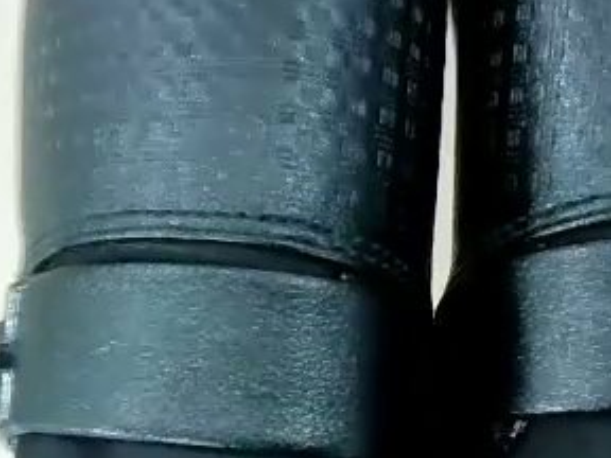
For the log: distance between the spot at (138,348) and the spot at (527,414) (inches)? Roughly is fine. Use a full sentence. The real-world distance between the spot at (138,348) and the spot at (527,414) is approximately 2 in.
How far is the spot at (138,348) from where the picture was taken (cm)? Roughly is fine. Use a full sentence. The distance between the lens and the spot at (138,348) is 9 cm.
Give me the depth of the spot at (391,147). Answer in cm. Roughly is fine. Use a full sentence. The z-distance from the camera to the spot at (391,147) is 10 cm.
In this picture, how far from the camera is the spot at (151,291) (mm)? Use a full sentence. The spot at (151,291) is at a depth of 92 mm.
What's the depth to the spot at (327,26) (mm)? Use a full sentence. Along the camera's viewing axis, the spot at (327,26) is 99 mm out.
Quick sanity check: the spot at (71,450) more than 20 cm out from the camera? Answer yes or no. no
